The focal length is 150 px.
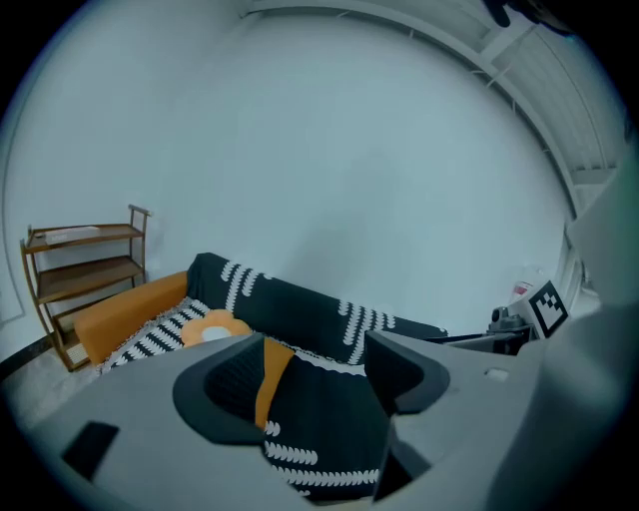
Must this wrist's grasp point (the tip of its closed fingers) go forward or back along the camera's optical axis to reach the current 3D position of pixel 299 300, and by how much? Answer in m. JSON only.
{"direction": "forward", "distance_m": 0.582}

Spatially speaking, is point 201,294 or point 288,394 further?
point 201,294

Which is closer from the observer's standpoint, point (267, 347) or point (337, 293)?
point (267, 347)

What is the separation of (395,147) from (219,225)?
0.979m

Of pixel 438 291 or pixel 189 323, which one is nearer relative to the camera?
pixel 189 323

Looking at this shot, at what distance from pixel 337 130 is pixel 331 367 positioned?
1.149 meters

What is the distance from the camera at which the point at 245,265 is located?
2.369 feet

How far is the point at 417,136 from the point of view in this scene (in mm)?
590

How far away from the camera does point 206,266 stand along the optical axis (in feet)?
2.216

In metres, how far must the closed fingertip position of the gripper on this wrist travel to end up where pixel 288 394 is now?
0.573

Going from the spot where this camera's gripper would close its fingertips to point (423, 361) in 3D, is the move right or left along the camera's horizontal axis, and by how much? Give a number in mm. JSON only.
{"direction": "right", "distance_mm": 33}

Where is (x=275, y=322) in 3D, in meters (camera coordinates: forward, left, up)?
(0.671, 0.209, -0.309)

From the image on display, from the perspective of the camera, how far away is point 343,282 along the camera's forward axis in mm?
727

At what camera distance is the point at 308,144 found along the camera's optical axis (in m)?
0.616

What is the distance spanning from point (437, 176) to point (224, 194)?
1114mm

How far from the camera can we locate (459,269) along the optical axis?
2.314ft

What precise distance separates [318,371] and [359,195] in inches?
32.74

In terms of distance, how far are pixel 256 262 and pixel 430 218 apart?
92.0 cm

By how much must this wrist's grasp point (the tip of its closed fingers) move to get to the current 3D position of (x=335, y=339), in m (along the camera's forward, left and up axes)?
(0.561, -0.072, -0.339)

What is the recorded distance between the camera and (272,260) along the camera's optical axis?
71.8cm

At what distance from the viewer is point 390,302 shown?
740mm

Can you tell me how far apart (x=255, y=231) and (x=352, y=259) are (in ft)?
1.608

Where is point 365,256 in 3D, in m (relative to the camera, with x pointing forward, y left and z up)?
(0.703, -0.223, 0.005)

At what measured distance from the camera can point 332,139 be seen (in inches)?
23.98

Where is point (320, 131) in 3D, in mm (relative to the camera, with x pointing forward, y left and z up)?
(602, -9, 611)
